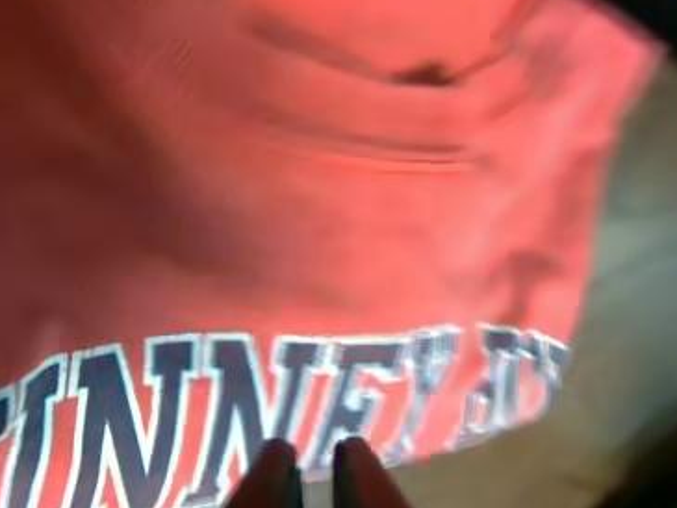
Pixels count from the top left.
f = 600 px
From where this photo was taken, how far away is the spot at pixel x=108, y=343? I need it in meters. Around 0.12 meters.
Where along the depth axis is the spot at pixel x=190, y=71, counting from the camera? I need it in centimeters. Around 12 centimeters.
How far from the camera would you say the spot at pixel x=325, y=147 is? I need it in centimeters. Around 14 centimeters.
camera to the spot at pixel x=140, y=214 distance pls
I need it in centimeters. Around 12 centimeters.
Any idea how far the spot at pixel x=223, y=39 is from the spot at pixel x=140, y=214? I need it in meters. Around 0.04 meters.
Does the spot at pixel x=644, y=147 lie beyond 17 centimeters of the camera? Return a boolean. True
